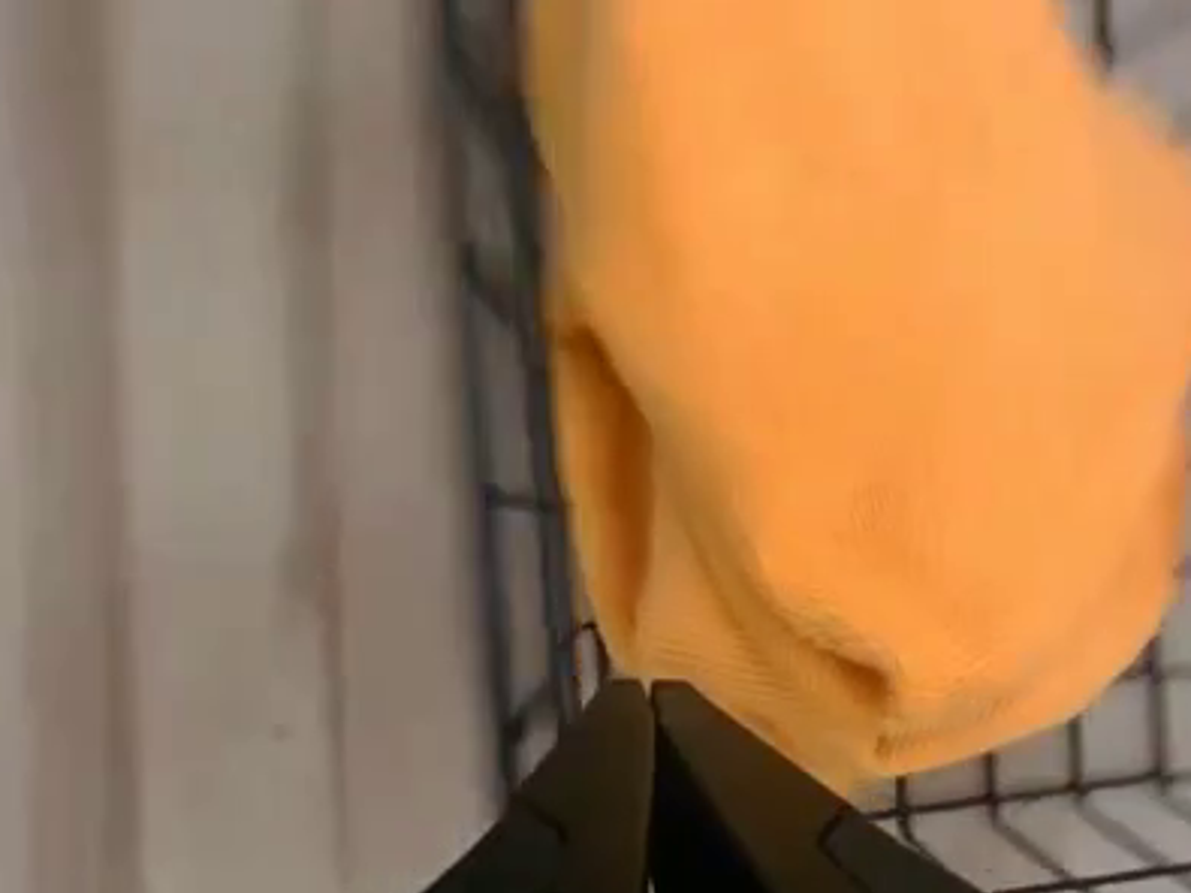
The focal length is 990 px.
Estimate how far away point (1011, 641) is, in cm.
17.0
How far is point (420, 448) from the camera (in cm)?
22.8
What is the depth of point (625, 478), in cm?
18.6
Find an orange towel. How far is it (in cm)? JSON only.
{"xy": [890, 236], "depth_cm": 16.7}
